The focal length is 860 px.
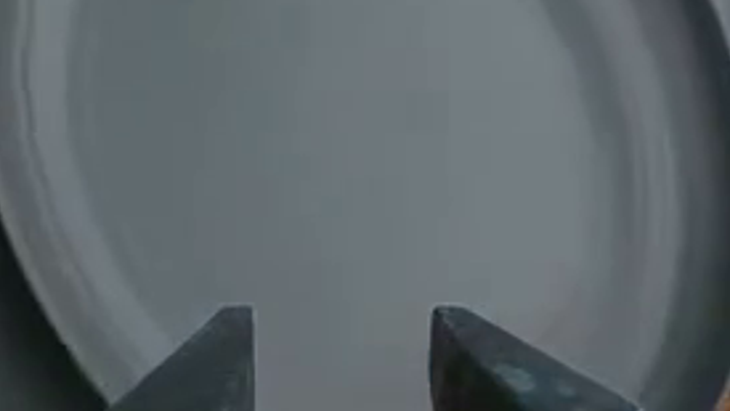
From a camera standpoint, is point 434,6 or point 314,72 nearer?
point 314,72

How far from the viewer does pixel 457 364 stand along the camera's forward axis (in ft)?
0.322

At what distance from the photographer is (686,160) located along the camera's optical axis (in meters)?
0.315

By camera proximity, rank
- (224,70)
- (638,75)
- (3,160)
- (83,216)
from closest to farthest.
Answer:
(3,160) → (83,216) → (224,70) → (638,75)

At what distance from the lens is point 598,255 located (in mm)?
298

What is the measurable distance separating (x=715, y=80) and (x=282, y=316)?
181 millimetres

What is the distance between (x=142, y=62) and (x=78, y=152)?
3.3 cm

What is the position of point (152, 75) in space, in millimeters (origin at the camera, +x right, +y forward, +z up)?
(-57, 224, 35)

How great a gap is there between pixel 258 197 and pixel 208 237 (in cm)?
2.0

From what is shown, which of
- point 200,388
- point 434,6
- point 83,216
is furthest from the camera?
point 434,6

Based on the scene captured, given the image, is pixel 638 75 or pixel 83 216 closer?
pixel 83 216

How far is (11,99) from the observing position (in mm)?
189

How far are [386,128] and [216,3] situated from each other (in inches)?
2.50

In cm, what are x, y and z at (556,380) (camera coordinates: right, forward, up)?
(1.8, 8.6, -1.7)

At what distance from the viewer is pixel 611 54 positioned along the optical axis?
0.321 metres

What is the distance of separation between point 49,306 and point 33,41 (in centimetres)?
6.7

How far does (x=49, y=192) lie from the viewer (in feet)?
0.636

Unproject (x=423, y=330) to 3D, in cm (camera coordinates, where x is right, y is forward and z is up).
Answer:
(1.6, 25.6, -3.6)

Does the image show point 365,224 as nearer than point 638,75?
Yes

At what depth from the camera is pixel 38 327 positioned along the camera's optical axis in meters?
0.194

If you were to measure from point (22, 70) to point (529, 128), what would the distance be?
169 mm

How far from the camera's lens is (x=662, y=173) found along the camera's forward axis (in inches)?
12.44

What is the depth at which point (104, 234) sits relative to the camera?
0.666ft
